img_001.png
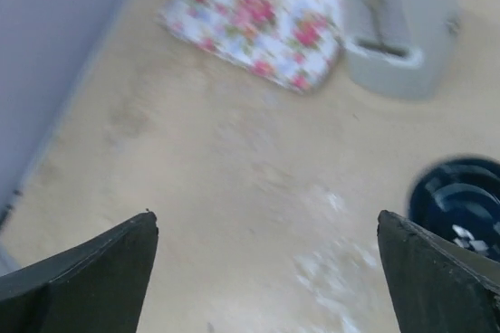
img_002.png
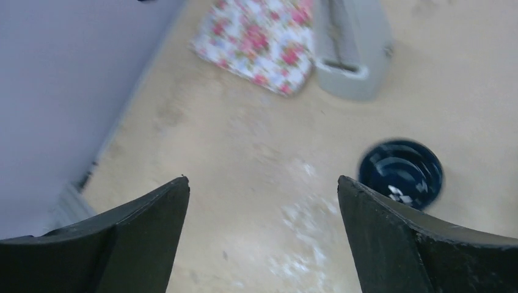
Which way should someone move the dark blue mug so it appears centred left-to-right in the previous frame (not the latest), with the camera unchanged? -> left
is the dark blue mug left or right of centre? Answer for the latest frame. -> right
